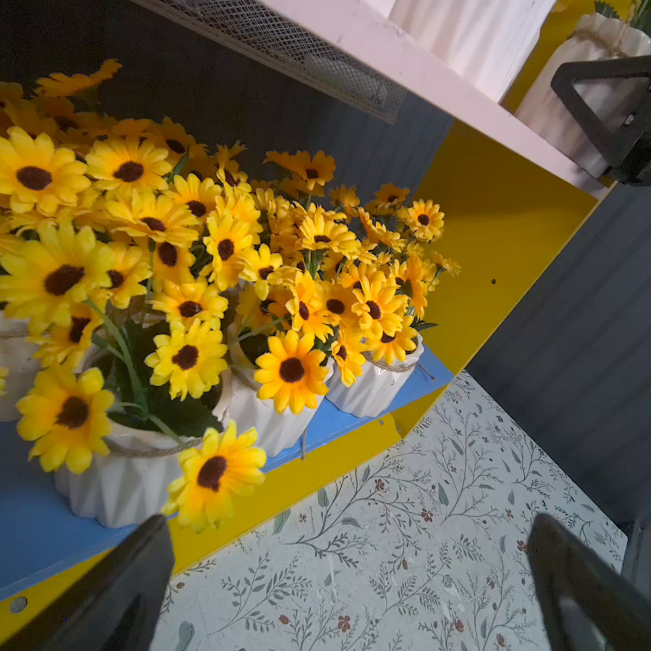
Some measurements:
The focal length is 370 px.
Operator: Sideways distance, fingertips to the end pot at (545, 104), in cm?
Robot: 16.0 cm to the right.
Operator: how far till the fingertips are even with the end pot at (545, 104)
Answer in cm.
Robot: 27.7 cm.
